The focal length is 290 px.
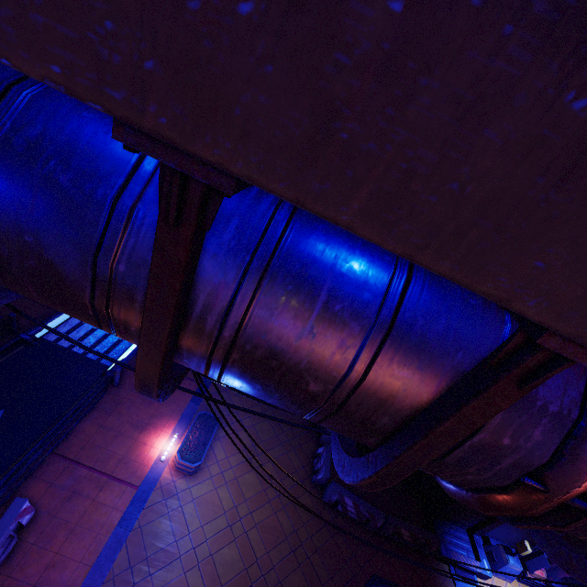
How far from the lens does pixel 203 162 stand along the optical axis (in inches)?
34.9

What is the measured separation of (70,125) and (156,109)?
1013 millimetres

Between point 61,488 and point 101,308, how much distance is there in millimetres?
11917

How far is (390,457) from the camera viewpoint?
1671 mm

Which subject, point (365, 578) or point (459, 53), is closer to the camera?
point (459, 53)

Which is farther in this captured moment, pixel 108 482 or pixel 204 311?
pixel 108 482

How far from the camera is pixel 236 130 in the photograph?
817 millimetres

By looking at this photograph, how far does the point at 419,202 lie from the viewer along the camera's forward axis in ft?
2.72

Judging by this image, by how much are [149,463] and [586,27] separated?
13.9 meters

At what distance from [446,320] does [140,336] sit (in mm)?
1592

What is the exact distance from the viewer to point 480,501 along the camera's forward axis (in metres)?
1.99

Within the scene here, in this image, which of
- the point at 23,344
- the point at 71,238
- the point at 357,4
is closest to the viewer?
the point at 357,4

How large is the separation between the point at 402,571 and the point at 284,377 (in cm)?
1512

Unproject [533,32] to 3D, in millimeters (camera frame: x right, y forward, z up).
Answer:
(519, 635, 565)

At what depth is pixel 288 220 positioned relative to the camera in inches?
60.6

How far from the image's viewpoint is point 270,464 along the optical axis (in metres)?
12.9

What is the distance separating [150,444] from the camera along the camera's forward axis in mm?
11594

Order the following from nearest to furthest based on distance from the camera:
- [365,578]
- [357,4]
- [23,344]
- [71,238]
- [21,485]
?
1. [357,4]
2. [71,238]
3. [21,485]
4. [365,578]
5. [23,344]

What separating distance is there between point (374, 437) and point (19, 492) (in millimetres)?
12623

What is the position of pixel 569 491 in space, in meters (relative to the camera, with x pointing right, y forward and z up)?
(1.50, 1.60, -1.08)

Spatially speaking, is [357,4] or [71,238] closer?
[357,4]

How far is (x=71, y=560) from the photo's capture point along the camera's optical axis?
837cm

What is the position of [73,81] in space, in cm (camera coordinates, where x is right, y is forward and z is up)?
(-62, 82, 59)
